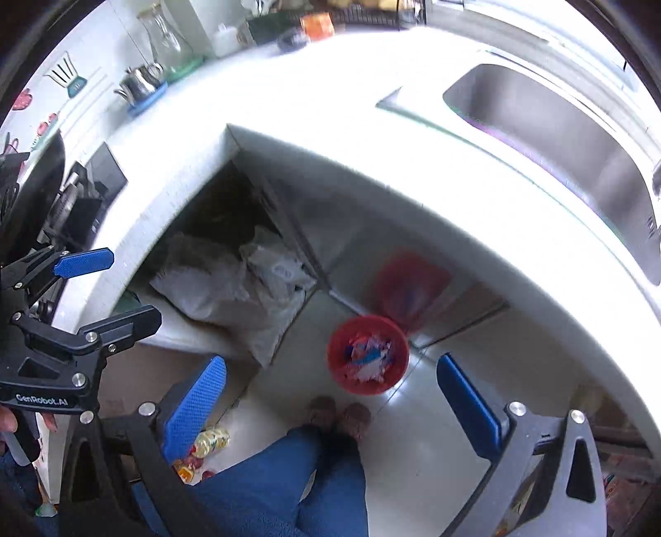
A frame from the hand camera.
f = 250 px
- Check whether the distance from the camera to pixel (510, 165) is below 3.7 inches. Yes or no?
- No.
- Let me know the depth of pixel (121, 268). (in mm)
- 204 millimetres or so.
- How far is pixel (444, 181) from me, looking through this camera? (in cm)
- Depth: 14.4 centimetres.
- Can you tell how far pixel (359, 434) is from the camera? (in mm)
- About 709 millimetres from the camera.
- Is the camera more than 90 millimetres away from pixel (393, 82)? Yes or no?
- Yes.
